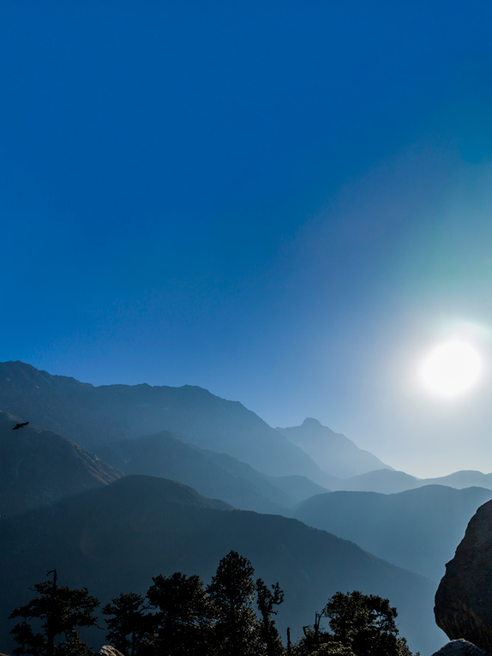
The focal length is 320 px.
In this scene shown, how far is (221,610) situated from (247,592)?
3.21m

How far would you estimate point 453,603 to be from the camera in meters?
21.4

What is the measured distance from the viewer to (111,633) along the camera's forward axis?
40.5 metres

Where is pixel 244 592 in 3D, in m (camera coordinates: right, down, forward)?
(-0.14, 27.61, 33.57)

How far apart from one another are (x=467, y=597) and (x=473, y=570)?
1.82 m

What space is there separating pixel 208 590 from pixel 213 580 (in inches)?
48.8

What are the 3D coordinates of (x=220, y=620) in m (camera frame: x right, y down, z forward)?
(-2.62, 30.10, 33.03)

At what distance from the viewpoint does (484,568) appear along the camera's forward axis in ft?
68.8

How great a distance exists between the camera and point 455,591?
852 inches

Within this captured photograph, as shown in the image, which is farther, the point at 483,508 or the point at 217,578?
the point at 217,578

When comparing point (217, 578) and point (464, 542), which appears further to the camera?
point (217, 578)

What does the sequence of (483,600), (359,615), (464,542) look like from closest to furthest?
(483,600), (464,542), (359,615)

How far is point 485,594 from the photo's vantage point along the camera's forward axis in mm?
19649

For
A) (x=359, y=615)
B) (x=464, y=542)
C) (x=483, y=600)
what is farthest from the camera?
(x=359, y=615)

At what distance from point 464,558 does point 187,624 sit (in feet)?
88.9

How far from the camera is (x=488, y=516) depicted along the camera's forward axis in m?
24.0

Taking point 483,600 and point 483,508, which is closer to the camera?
point 483,600

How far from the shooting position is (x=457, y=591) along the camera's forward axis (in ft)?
70.5

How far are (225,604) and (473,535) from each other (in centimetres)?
2530

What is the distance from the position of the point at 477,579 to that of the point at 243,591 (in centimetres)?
2294

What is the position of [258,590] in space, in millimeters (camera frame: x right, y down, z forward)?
(1264, 26593, 32546)

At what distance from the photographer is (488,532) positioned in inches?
899

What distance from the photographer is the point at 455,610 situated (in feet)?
69.2
